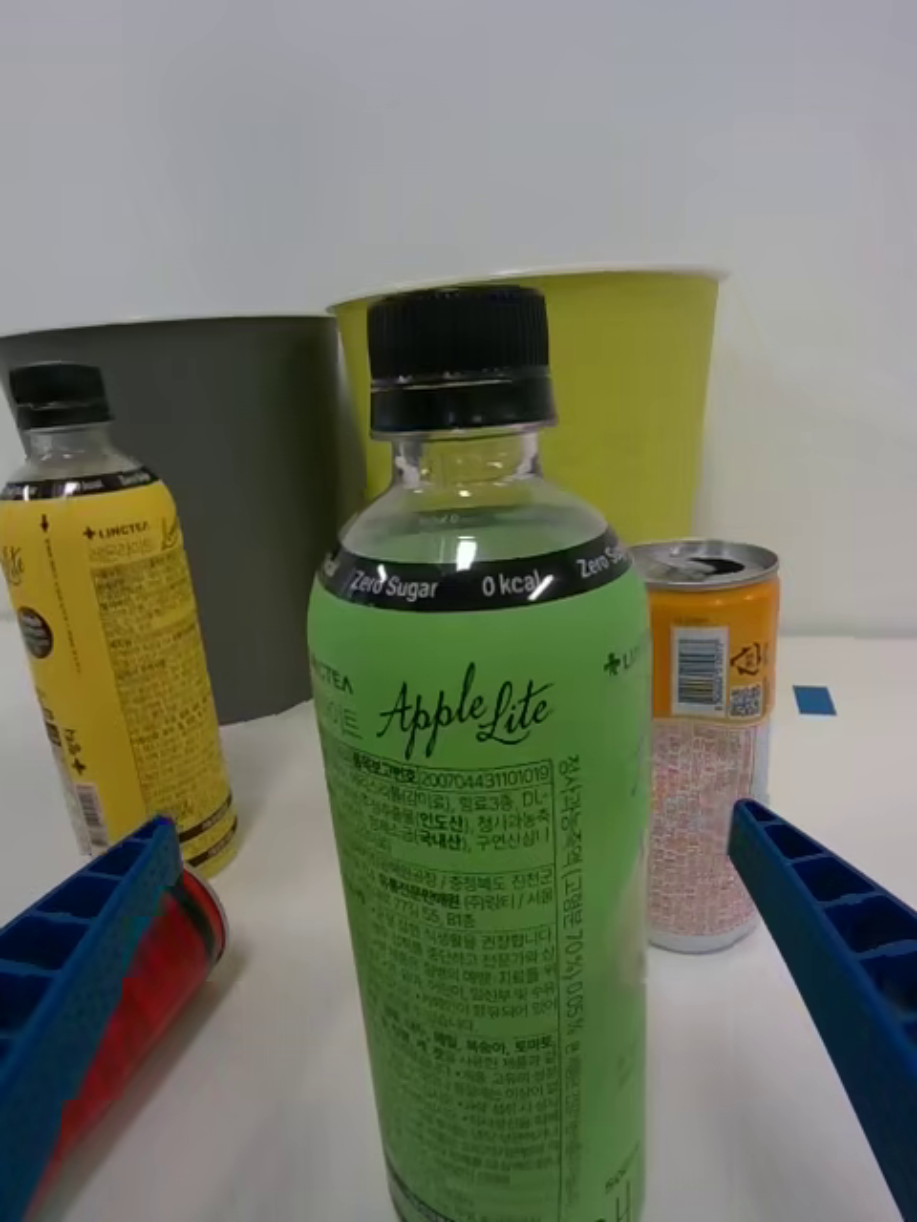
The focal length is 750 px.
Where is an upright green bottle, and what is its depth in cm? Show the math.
Pixel: (480, 860)
Edge pixels: (324, 758), (649, 751)
Span in pixels = √((649 − 324)² + (758 − 751)²) = 325 px
Actual span ≈ 5.7 cm
Depth = focal length × actual span ÷ span in pixels = 750 × 5.7 ÷ 325 = 13.2 cm
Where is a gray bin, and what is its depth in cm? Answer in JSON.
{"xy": [230, 499], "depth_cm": 40.2}
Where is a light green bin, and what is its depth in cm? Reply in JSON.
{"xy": [640, 403], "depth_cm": 33.6}
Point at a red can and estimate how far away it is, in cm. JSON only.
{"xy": [140, 993], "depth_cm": 21.0}
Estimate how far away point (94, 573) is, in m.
0.258
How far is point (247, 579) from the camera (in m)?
0.423
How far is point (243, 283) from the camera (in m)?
0.518
